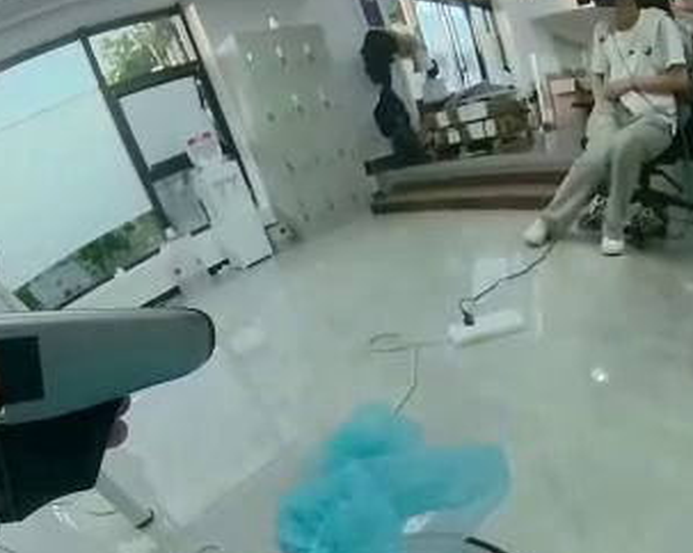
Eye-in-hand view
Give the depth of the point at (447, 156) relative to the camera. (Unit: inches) Close to 145.8 in.
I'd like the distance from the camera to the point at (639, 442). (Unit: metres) About 0.539 m from the camera.
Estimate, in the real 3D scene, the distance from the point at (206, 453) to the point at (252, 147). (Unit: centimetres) approx 282.8 cm
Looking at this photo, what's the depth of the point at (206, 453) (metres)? About 0.846 m from the camera.
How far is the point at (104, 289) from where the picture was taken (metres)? About 2.559 m from the camera.
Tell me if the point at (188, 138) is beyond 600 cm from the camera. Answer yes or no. no
